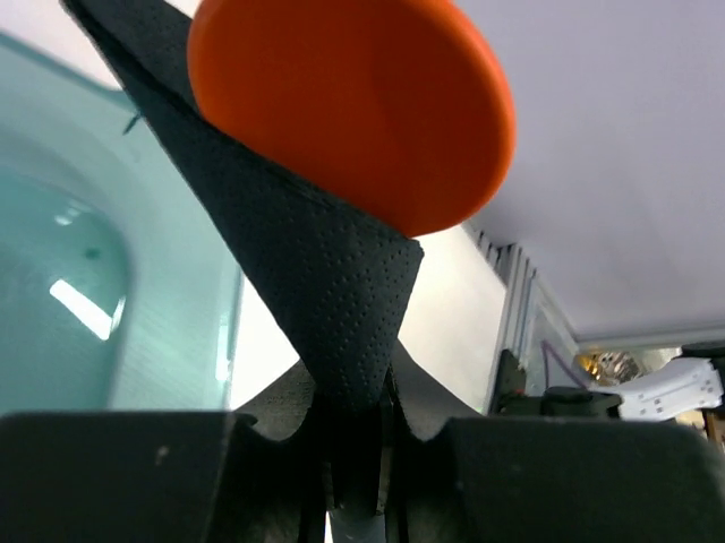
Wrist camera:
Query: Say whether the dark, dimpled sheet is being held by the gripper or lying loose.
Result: held by the gripper
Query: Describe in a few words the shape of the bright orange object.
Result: rounded, like an oval
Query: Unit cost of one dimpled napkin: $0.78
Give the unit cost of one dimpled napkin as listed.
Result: $0.78
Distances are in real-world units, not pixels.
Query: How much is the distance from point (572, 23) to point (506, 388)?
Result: The distance of point (572, 23) from point (506, 388) is about 18.6 in.
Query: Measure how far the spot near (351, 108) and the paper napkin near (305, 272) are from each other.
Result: In the real scene, the spot near (351, 108) and the paper napkin near (305, 272) are separated by 1.1 in, point to point.
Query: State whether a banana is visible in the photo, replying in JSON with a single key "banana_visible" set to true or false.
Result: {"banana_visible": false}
